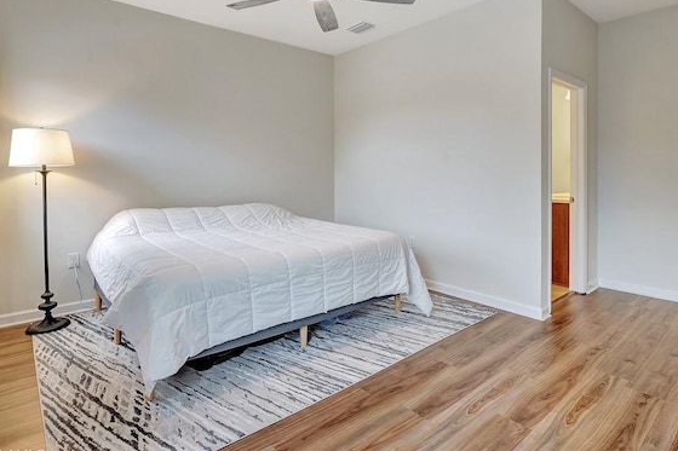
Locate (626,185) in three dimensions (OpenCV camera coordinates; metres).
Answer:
(2.81, -0.39, 3.77)

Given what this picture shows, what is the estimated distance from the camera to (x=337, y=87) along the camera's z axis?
5.02m

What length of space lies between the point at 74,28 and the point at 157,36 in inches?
25.8

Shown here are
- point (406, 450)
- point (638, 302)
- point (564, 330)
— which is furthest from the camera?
point (638, 302)

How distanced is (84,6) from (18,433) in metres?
3.19

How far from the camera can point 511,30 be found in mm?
3160

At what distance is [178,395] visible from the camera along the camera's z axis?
216 centimetres

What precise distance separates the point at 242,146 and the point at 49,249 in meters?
1.98

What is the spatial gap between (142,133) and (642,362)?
4.26 meters

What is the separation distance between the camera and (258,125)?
14.5 ft

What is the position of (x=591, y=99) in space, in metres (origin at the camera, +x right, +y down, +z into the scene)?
(2.47, -1.23, 3.75)

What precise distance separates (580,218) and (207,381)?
3.50 meters

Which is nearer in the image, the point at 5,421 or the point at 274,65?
the point at 5,421

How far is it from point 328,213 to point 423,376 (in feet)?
10.2

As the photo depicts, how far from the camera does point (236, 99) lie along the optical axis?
4232 millimetres

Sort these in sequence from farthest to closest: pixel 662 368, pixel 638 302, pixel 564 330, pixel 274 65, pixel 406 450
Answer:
pixel 274 65 → pixel 638 302 → pixel 564 330 → pixel 662 368 → pixel 406 450

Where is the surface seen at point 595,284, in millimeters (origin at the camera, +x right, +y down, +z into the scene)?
(2604, 600, 3962)

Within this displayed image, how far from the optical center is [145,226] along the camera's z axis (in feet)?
10.8

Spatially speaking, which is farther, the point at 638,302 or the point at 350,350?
the point at 638,302

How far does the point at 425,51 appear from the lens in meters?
3.89

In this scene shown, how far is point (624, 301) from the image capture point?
3.55 meters

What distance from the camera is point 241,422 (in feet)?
6.33

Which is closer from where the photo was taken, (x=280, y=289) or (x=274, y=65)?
(x=280, y=289)
